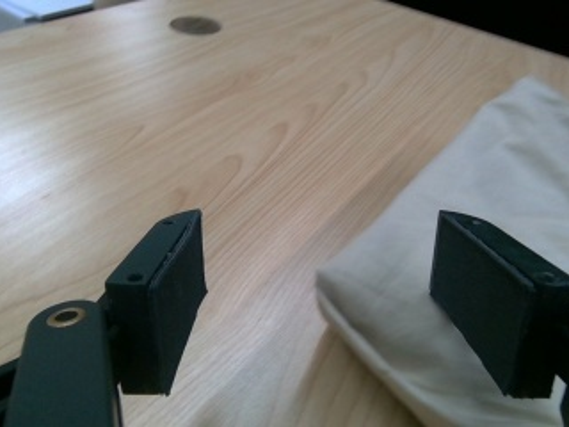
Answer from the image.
[request] What is the distance between the camera and the point at (8,221)? A rough figure will do. Say it as you would aloud.
[reply] eighteen centimetres
[request] Given the point at (528,322) and the point at (447,217), return the one farther from the camera.
[reply] the point at (447,217)
[request] The point at (178,43) vs the point at (0,233): is the first one nearer the camera? (yes/no)
[reply] no
[request] the camera and the point at (184,57) less than 20 centimetres apart? (yes/no)
[reply] no
[request] I'd like the distance from the camera to the point at (22,338). A rough figure will do. Say it as you would aloud.
[reply] fourteen centimetres
